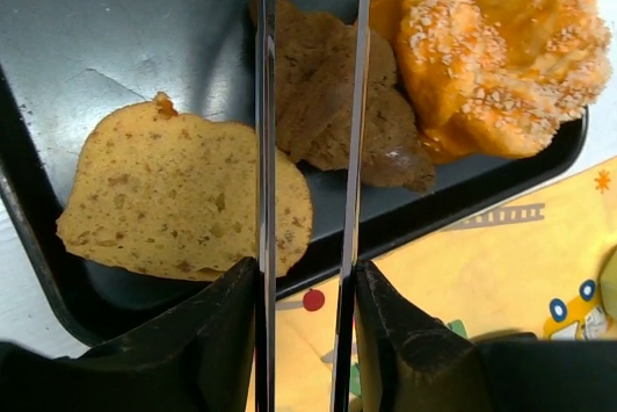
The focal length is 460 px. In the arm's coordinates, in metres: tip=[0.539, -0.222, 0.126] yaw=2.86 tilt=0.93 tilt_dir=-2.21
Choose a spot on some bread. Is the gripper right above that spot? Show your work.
Bread: pixel (162, 204)
Where the gripper would land: (242, 246)
Error right in the picture ≈ -0.037 m
Error up in the picture ≈ 0.020 m
Picture right, in the arm's axes = (cos(yaw), sin(yaw)) = (cos(2.86), sin(2.86)) = (-0.961, 0.278)
Picture up, in the arm's axes = (-sin(yaw), cos(yaw)) = (-0.278, -0.961)
Move = error right · picture right + error up · picture up = -0.037 · (-0.961, 0.278) + 0.020 · (-0.278, -0.961) = (0.030, -0.030) m
New position = tip + move = (0.539, -0.222) + (0.030, -0.030) = (0.569, -0.252) m
Length of the move = √(0.030² + (-0.030)²) = 0.042 m
Lined up (within 0.02 m)? 0.042 ≥ 0.02, so no
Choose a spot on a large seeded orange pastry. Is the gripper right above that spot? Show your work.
Large seeded orange pastry: pixel (495, 28)
Where the gripper would land: (242, 246)
Error right in the picture ≈ 0.125 m
Error up in the picture ≈ 0.113 m
Picture right, in the arm's axes = (cos(yaw), sin(yaw)) = (cos(2.86), sin(2.86)) = (-0.961, 0.278)
Picture up, in the arm's axes = (-sin(yaw), cos(yaw)) = (-0.278, -0.961)
Move = error right · picture right + error up · picture up = 0.125 · (-0.961, 0.278) + 0.113 · (-0.278, -0.961) = (-0.152, -0.074) m
New position = tip + move = (0.539, -0.222) + (-0.152, -0.074) = (0.387, -0.296) m
Length of the move = √((-0.152)² + (-0.074)²) = 0.169 m
Lined up (within 0.02 m)? 0.169 ≥ 0.02, so no
